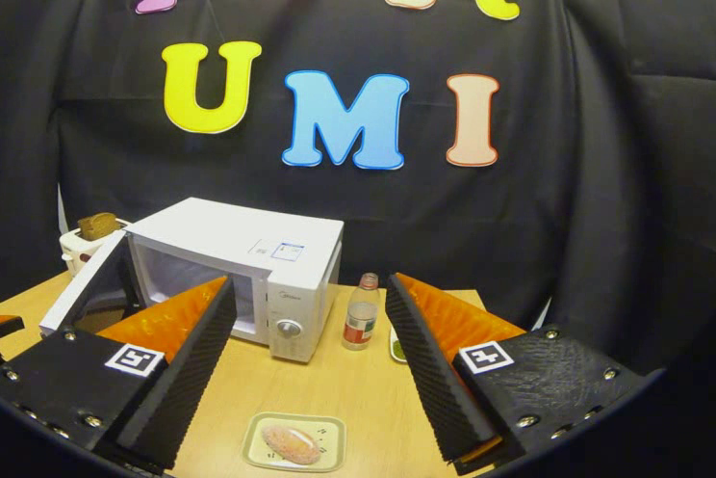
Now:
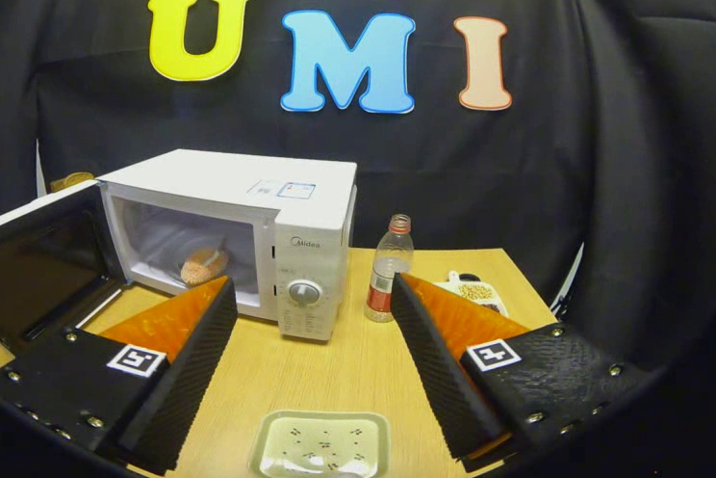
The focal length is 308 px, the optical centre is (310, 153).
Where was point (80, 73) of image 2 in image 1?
[98, 113]
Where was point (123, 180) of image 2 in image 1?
[145, 233]
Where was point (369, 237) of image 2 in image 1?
[352, 277]
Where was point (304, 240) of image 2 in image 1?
[289, 294]
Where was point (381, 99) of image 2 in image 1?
[373, 156]
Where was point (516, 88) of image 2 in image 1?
[502, 144]
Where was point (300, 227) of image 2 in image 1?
[286, 286]
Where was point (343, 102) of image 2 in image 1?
[338, 159]
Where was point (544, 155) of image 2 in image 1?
[524, 205]
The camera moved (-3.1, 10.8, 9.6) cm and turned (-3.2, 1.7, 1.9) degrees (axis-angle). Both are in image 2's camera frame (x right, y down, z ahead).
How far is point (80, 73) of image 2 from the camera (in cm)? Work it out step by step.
Match in image 1: (98, 113)
Lens distortion: too large to triangulate
Estimated depth ≈ 75.3 cm
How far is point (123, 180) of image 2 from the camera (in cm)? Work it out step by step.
Match in image 1: (145, 233)
Lens distortion: too large to triangulate
Estimated depth ≈ 42.7 cm
